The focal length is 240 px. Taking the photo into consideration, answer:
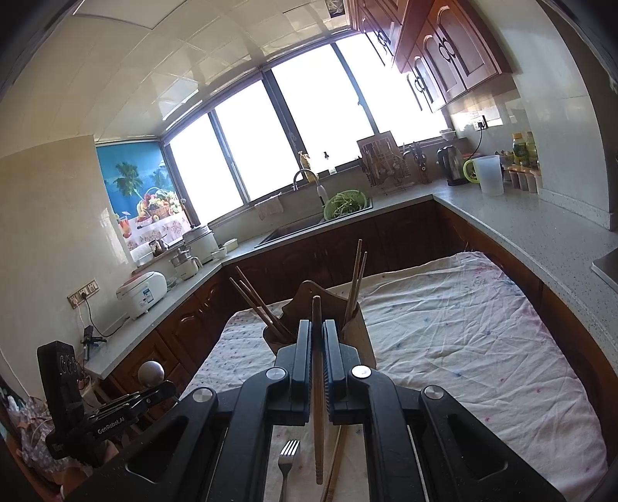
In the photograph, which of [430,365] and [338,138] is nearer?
[430,365]

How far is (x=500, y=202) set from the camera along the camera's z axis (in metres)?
0.66

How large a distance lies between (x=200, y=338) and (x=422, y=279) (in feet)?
4.01

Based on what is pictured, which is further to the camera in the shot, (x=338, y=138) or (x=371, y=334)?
(x=338, y=138)

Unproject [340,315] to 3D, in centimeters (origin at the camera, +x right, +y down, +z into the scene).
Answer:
(3.9, 7.6, 34.9)

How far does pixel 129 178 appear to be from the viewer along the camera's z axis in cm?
156.2

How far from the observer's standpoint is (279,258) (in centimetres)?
147.8

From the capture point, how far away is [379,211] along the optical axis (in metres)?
1.23

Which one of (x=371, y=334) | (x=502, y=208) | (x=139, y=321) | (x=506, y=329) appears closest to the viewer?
(x=506, y=329)

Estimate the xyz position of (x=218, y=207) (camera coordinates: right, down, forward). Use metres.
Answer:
(-0.969, -0.589, 2.241)

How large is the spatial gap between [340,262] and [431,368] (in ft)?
3.62

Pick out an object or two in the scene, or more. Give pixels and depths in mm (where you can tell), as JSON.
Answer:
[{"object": "holder", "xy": [359, 332], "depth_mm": 324}, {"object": "wooden chopstick", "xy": [317, 385]}, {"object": "grey counter", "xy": [521, 228]}, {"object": "fork", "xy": [286, 460], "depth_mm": 255}]

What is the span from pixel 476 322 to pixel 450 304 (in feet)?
0.27

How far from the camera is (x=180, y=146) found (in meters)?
2.04

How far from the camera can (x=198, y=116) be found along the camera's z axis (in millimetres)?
1835

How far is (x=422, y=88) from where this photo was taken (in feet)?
3.58

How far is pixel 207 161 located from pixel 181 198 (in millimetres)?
495

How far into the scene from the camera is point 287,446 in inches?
11.09
